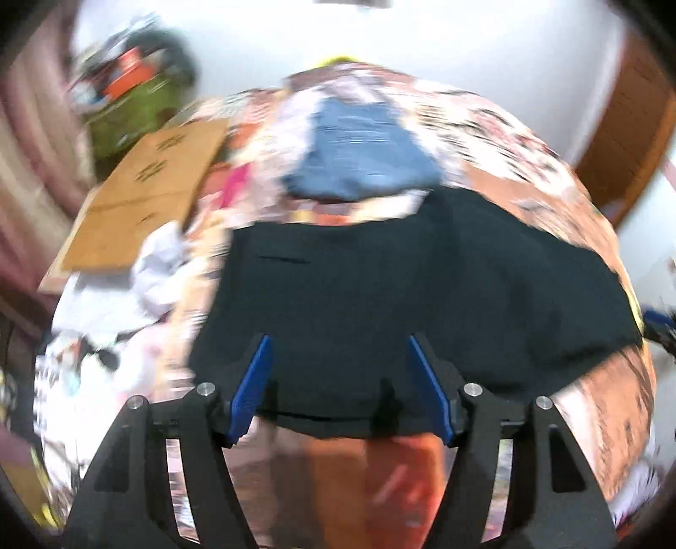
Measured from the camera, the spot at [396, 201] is 37.0 cm away.
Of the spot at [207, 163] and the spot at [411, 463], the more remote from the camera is the spot at [207, 163].
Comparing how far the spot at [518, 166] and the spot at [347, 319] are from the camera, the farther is the spot at [518, 166].
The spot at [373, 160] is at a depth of 40.7 cm.
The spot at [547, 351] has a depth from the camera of 15.8 cm.
